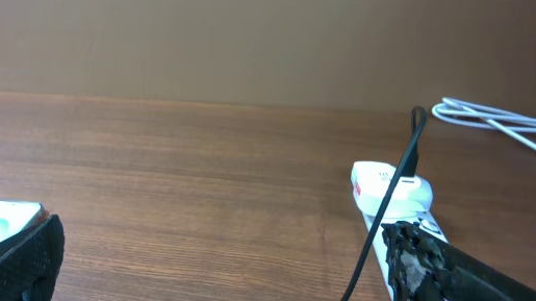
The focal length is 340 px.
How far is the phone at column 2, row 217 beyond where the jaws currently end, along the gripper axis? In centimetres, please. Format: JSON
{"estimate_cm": 19.9}
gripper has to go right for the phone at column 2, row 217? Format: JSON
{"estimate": false}
